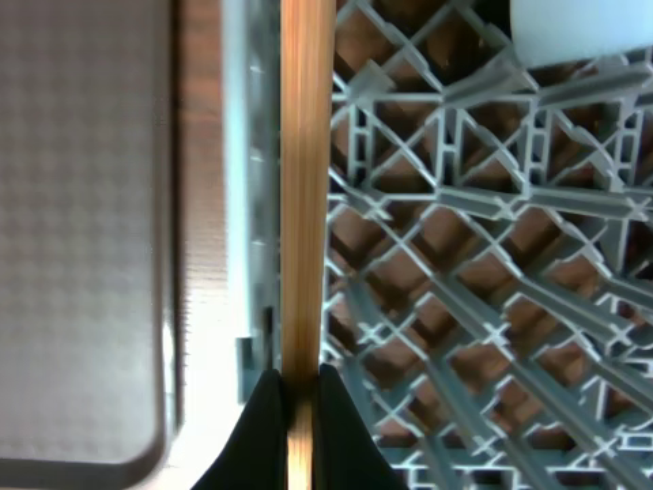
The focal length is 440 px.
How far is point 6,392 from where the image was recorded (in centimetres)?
28.3

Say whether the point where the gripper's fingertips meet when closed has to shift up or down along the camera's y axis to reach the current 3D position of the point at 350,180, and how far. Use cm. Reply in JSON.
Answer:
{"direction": "up", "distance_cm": 7.2}

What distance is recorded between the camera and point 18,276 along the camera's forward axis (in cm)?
26.8

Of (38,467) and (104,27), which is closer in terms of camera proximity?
(104,27)

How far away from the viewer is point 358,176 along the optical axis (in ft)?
0.858

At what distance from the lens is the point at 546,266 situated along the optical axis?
0.914 feet

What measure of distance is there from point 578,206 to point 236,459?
10.43 inches

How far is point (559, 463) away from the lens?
298 mm

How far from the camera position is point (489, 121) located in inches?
10.24

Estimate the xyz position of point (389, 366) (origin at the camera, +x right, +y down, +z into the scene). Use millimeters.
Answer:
(41, 80, 296)

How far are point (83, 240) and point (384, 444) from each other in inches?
9.44

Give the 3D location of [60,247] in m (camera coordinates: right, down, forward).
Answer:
(-0.169, 0.001, 0.266)

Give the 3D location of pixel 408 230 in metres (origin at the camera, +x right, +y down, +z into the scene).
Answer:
(0.047, -0.008, 0.264)

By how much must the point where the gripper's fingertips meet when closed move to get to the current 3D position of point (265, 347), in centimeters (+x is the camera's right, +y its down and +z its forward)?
(-2.2, 1.6, 11.9)

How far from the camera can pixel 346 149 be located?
0.258 m

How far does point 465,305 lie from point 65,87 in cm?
27.2

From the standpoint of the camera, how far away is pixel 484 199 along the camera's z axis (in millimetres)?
262

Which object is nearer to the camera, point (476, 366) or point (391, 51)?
point (391, 51)

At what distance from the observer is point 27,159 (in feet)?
0.838

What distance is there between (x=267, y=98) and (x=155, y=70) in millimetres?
91

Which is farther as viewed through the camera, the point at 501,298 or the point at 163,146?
the point at 501,298

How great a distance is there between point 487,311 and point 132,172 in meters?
0.231

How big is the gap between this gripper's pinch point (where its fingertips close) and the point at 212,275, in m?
0.193

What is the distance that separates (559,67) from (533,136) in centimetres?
4.0

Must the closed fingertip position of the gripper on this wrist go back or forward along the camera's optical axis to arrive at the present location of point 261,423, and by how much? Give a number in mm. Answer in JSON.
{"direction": "back", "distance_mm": 24}
